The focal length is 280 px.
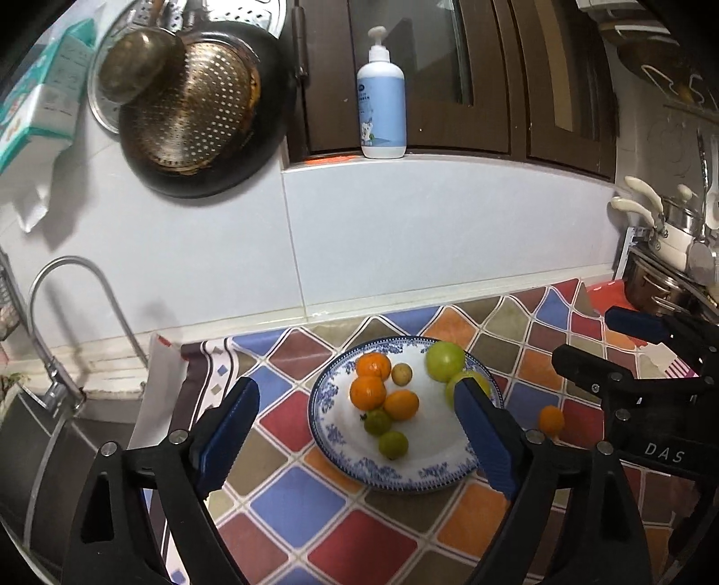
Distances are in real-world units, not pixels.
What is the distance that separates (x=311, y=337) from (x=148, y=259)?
0.263 meters

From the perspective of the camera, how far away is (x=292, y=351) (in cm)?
37.3

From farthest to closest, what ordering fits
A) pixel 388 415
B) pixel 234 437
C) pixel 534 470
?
pixel 388 415 → pixel 234 437 → pixel 534 470

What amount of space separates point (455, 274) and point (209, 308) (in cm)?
36.8

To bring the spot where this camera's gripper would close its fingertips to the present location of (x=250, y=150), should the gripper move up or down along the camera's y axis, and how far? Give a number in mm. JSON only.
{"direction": "up", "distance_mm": 197}

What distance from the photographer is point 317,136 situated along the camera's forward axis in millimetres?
328

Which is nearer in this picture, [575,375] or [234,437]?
[234,437]

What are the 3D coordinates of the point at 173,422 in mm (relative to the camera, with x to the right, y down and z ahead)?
(-238, 152, 279)

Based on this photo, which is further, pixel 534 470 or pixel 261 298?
pixel 261 298

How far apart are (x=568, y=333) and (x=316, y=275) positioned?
42.2 cm

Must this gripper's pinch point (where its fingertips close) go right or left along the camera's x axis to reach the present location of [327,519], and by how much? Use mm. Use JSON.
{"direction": "left", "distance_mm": 25}

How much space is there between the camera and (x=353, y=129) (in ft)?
1.077

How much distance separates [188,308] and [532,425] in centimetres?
47.6

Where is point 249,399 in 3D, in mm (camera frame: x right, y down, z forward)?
(-43, 38, 101)

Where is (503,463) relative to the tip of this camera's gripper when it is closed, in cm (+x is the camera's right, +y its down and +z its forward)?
(4.4, 1.2, -6.6)

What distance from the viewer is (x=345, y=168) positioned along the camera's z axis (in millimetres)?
297

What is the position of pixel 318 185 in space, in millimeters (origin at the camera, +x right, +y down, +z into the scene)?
(-45, -142, 303)

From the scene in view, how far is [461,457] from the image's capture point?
223 millimetres

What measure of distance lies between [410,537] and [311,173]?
38.4 cm

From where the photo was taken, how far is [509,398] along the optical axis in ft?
0.929

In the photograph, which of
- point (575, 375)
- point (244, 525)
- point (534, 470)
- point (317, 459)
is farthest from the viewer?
point (317, 459)

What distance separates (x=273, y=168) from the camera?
0.929 feet

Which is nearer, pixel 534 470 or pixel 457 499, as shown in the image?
pixel 534 470

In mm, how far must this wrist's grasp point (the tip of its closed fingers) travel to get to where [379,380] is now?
169

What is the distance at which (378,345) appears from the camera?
0.373 meters

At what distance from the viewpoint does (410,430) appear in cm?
26.5

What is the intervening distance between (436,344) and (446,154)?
0.280 m
